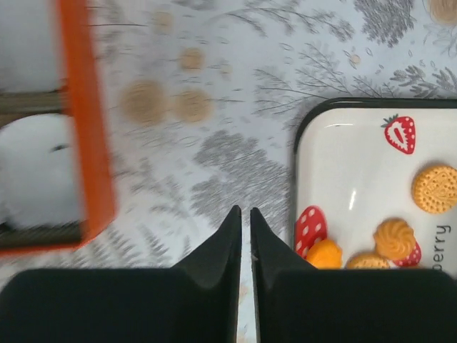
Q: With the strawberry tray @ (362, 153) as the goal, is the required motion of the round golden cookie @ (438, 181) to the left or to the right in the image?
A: left
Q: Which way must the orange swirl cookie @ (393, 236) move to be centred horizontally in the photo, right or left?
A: left
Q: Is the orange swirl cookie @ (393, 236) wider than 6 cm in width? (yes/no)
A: no
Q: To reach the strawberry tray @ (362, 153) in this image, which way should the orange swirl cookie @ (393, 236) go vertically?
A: up
